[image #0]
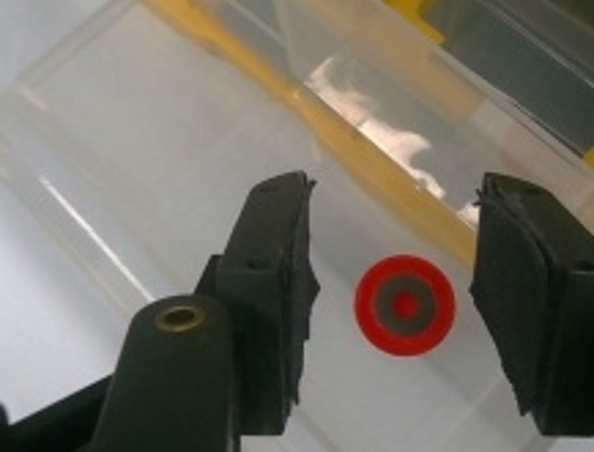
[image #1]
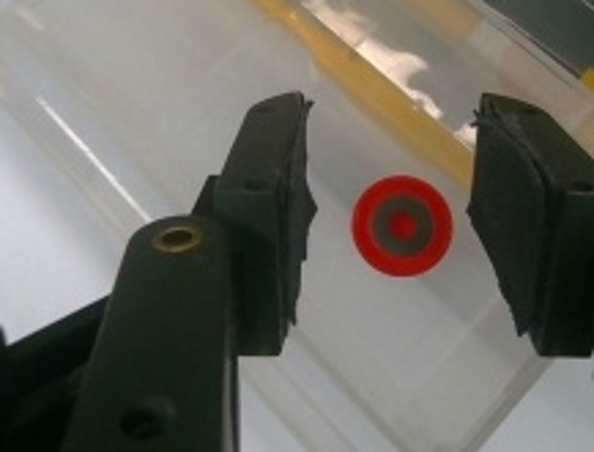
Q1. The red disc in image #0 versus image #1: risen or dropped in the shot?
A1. dropped

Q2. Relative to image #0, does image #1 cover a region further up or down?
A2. down

